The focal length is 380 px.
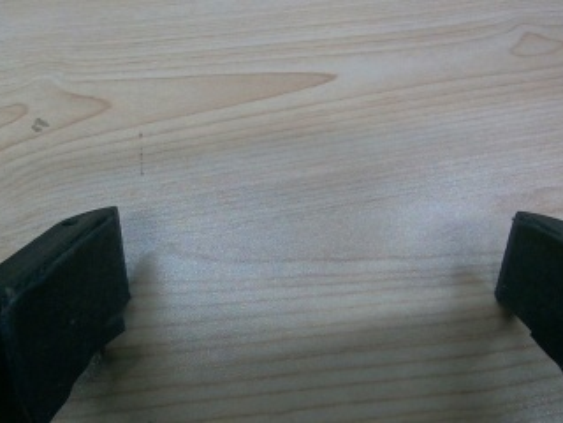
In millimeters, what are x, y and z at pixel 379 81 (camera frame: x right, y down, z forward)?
(36, -48, 141)

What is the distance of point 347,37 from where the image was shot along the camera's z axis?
15.0 cm

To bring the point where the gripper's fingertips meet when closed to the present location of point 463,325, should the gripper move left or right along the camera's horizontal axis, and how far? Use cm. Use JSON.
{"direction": "right", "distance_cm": 4.1}

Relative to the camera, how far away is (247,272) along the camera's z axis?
0.360ft

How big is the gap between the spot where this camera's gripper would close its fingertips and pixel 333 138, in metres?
0.038

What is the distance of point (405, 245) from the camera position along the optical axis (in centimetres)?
11.4

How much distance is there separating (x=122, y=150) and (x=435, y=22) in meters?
0.131

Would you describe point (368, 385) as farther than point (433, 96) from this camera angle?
No

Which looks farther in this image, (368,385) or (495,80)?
(495,80)

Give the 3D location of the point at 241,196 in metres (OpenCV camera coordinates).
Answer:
(-0.012, -0.005, 0.120)

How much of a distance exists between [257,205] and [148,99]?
5.9 centimetres

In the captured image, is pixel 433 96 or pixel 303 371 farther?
pixel 433 96

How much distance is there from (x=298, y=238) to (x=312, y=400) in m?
0.044

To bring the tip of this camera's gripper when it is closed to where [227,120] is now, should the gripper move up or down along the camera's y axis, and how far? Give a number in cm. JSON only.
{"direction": "up", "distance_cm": 3.9}

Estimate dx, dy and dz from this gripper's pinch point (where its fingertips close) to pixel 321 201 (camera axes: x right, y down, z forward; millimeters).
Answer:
(4, -11, 6)

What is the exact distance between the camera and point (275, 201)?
0.392 feet

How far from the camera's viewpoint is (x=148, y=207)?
4.66 inches

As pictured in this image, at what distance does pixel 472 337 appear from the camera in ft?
0.334

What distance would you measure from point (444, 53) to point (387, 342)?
111 millimetres

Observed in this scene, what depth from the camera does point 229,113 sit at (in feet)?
0.441

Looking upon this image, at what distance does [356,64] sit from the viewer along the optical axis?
0.474ft

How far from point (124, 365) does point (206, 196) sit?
0.053 metres

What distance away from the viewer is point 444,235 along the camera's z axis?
0.378ft

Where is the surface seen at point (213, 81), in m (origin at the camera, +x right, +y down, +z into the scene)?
(-0.025, -0.048, 0.141)
